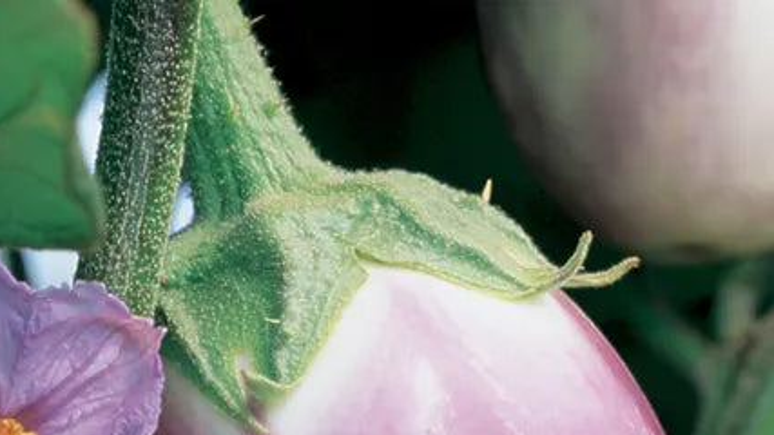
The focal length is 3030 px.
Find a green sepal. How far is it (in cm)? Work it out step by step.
Pixel: (319, 265)
Opposite edges: (167, 319), (588, 236)
Size in the image = √((588 − 167)² + (319 − 236)²) = 429 px
Actual size ≈ 5.8 cm
Distance = focal length × actual size / size in the image = 3030 × 5.8 / 429 = 41.0 cm
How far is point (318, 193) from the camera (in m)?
0.425
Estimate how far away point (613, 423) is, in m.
0.421
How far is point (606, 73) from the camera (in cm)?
49.1
